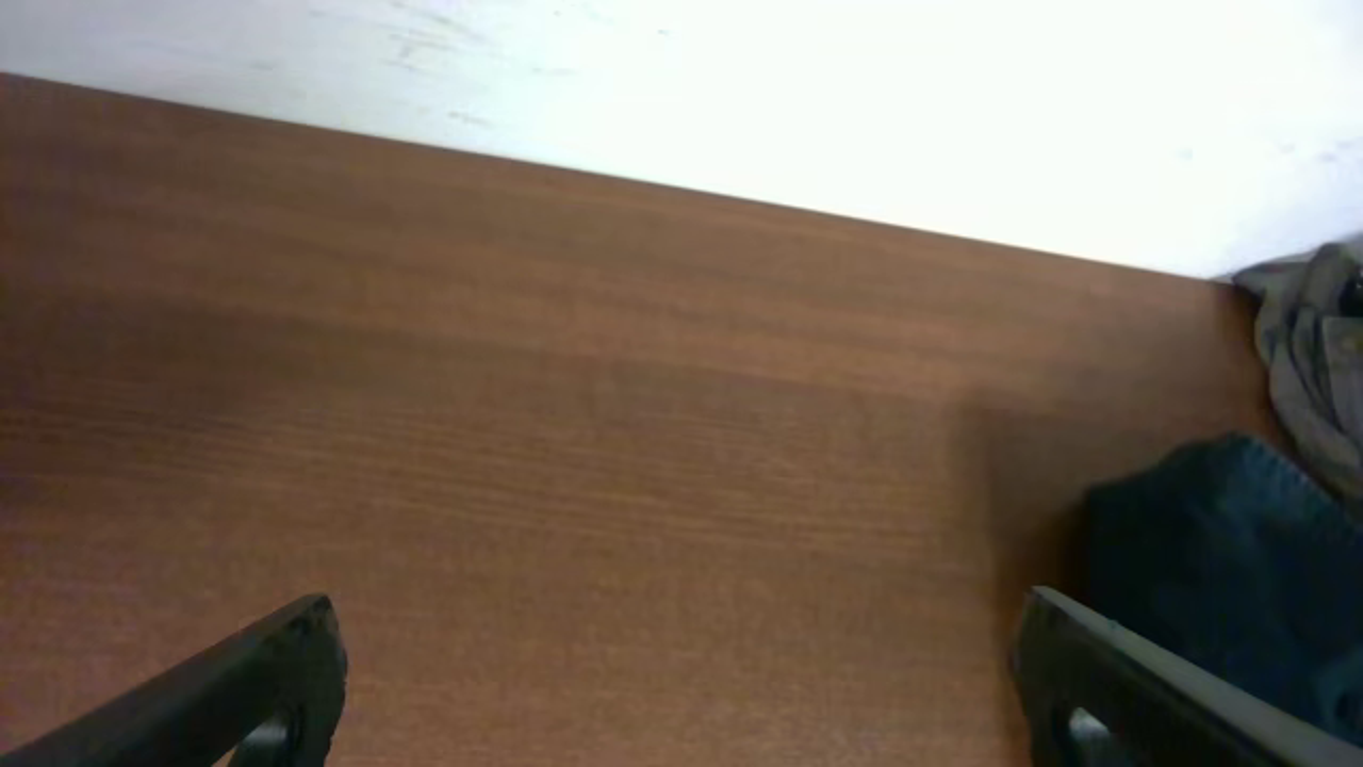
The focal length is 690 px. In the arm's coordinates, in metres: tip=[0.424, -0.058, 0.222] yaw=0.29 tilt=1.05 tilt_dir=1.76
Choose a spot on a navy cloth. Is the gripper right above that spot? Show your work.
Navy cloth: pixel (1223, 546)
Going straight down, the gripper lands: below the image
Error right in the image ~ 0.314 m
Error up in the image ~ 0.101 m
Image right, in the arm's axes = (cos(yaw), sin(yaw)) = (cos(0.29), sin(0.29)) = (0.958, 0.286)
Image up, in the arm's axes = (-sin(yaw), cos(yaw)) = (-0.286, 0.958)
Move = error right * image right + error up * image up = 0.314 * (0.958, 0.286) + 0.101 * (-0.286, 0.958) = (0.272, 0.187) m
Goal = tip + move = (0.424, -0.058) + (0.272, 0.187) = (0.696, 0.129) m
Length of the move = sqrt(0.272**2 + 0.187**2) = 0.330 m
Lined up (within 0.02 m)? 0.330 >= 0.02, so no
